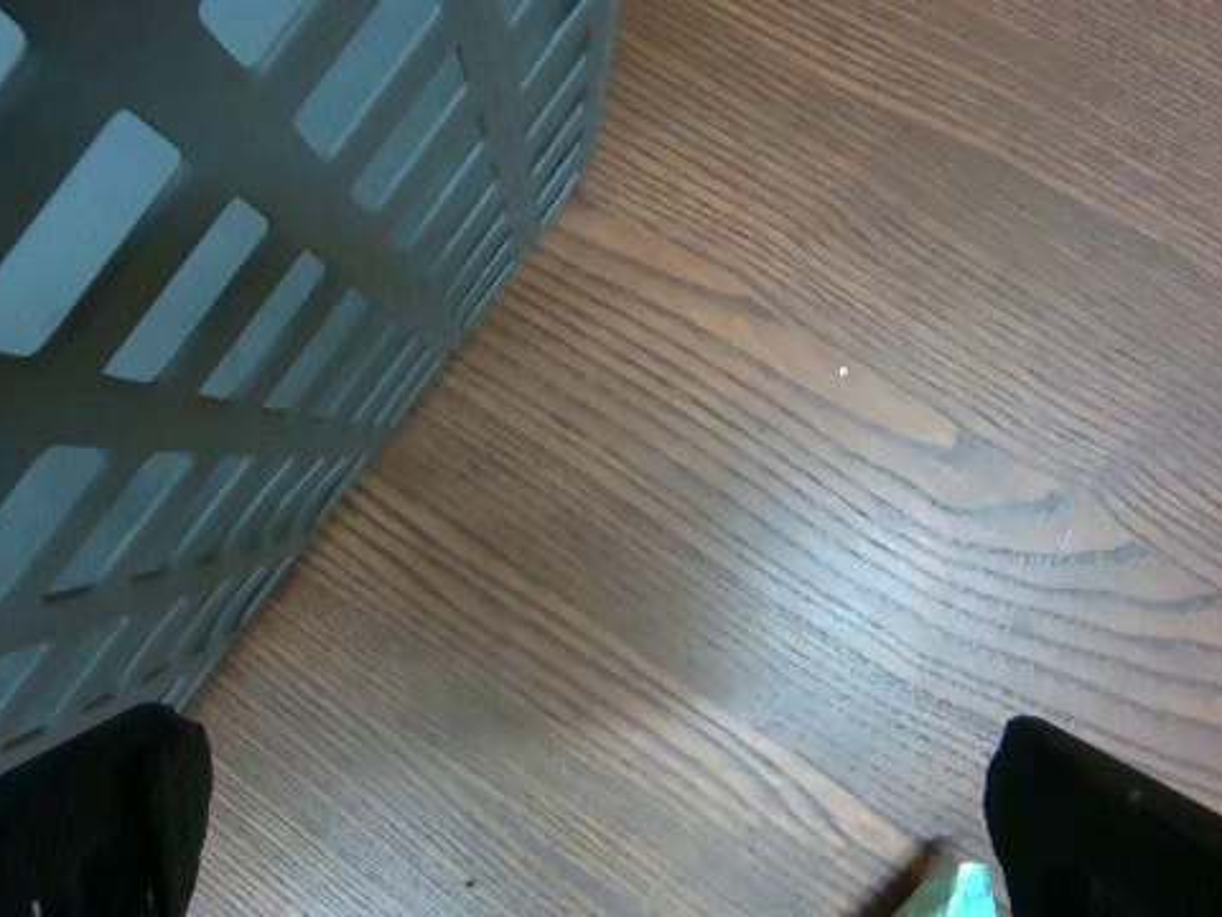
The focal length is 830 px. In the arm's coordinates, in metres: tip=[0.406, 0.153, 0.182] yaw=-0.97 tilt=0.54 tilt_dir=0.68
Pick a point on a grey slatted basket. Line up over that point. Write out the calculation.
Grey slatted basket: pixel (159, 217)
Spot straight below the gripper: (611, 606)
Offset right in the picture ≈ -0.054 m
Offset up in the picture ≈ 0.063 m
Picture right, in the arm's axes = (cos(yaw), sin(yaw)) = (cos(-0.97), sin(-0.97)) = (0.565, -0.825)
Picture up, in the arm's axes = (-sin(yaw), cos(yaw)) = (0.825, 0.565)
Move = offset right × picture right + offset up × picture up = -0.054 × (0.565, -0.825) + 0.063 × (0.825, 0.565) = (0.021, 0.080) m
Target = tip + move = (0.406, 0.153) + (0.021, 0.080) = (0.427, 0.233) m
Distance to move = √(0.021² + 0.080²) = 0.083 m
Lined up before moving (within 0.02 m)? 0.083 ≥ 0.02, so no
